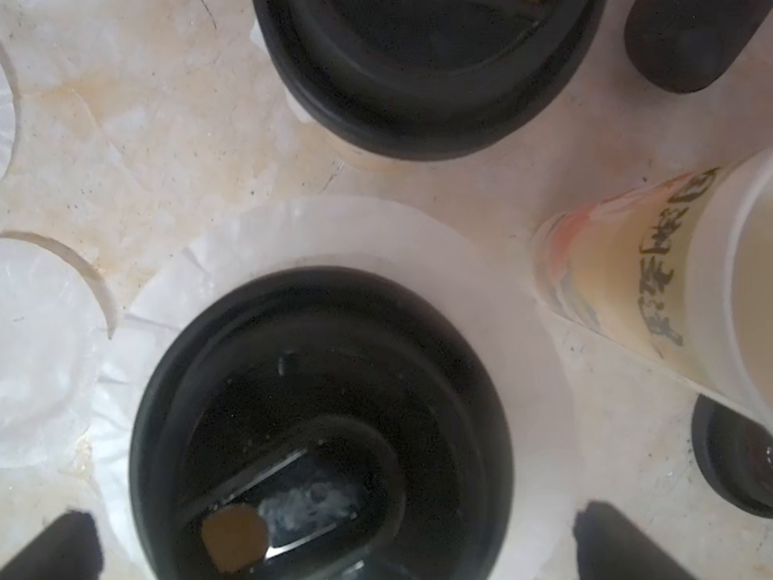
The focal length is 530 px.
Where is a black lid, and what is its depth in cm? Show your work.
Location: (322, 464)
Edge pixels: (130, 472), (511, 472)
Size in pixels = 511 - 130 = 381 px
Actual size ≈ 8.4 cm
Distance from the camera = focal length × actual size / size in pixels = 530 × 8.4 / 381 = 11.7 cm
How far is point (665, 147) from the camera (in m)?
0.302
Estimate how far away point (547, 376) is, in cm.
12.5
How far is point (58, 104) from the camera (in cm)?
29.8
